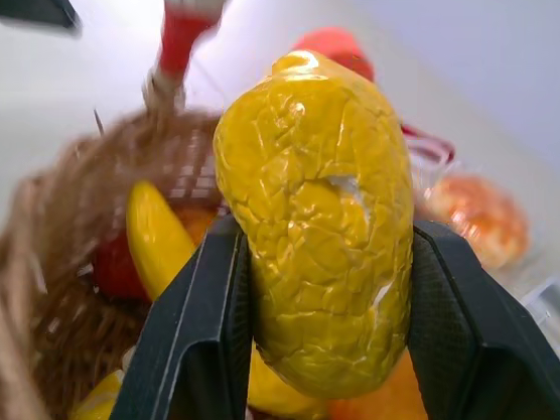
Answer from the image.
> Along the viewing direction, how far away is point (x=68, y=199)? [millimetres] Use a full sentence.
The range from the camera to point (x=68, y=199) is 143 mm.
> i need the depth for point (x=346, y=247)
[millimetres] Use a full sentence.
The range from the camera to point (x=346, y=247) is 71 mm.
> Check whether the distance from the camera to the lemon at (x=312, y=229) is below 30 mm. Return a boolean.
False
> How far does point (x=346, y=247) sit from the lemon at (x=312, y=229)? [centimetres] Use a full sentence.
The direct distance between the lemon at (x=312, y=229) and point (x=346, y=247) works out to 0.7 cm.
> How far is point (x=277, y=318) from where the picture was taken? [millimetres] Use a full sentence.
From the viewpoint of this photo, point (x=277, y=318) is 75 mm away.
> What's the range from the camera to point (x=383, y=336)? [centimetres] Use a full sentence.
The range from the camera to point (x=383, y=336) is 7.5 cm.
